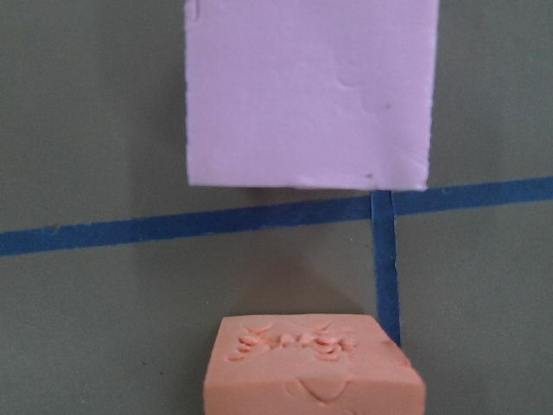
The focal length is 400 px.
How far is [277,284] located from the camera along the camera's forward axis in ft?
0.55

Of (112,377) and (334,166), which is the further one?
(112,377)

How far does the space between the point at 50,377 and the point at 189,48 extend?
150mm

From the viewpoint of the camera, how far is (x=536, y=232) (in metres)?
0.17

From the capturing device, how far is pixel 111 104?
15.3cm

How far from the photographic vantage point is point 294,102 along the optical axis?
10.0 cm

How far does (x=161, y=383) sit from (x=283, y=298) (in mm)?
64

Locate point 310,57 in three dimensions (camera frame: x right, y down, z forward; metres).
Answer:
(0.008, -0.037, 0.098)

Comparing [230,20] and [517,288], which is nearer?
[230,20]

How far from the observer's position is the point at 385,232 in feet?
0.55

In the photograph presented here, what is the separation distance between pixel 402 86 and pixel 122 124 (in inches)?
4.17

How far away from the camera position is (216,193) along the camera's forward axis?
161 mm

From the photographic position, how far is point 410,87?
101 millimetres

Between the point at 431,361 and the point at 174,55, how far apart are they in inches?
6.55

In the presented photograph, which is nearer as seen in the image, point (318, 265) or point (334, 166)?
point (334, 166)

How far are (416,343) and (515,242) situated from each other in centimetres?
6.1

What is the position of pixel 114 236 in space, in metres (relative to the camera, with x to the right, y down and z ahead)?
(-0.065, 0.011, 0.161)

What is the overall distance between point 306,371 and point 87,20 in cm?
14.5

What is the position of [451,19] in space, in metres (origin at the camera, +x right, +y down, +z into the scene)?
(0.068, -0.074, 0.156)

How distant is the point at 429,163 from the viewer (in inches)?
6.46

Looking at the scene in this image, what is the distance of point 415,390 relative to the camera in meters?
0.11
